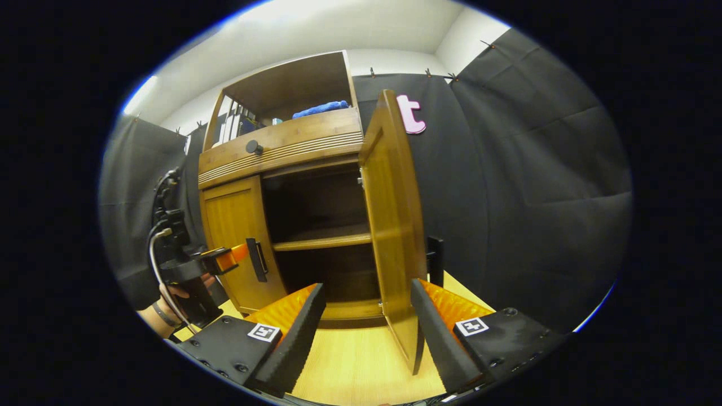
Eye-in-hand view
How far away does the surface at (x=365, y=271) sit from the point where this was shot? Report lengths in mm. Close to 819 mm.
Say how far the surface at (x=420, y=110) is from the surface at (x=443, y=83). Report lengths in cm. About 40.2 cm apart.
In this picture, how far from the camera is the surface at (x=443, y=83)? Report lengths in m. That's 0.864 m.
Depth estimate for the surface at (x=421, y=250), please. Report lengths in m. The camera is 0.145 m from the surface at (x=421, y=250).
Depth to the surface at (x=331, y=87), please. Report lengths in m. Close to 0.687 m.
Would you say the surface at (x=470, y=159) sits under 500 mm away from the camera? No.
